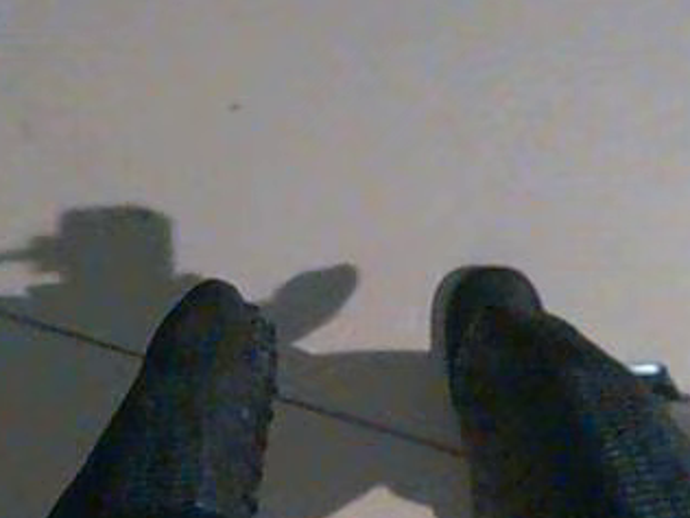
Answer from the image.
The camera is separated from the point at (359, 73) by 61 cm.
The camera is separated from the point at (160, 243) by 62 cm.
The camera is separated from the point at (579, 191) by 60 cm.
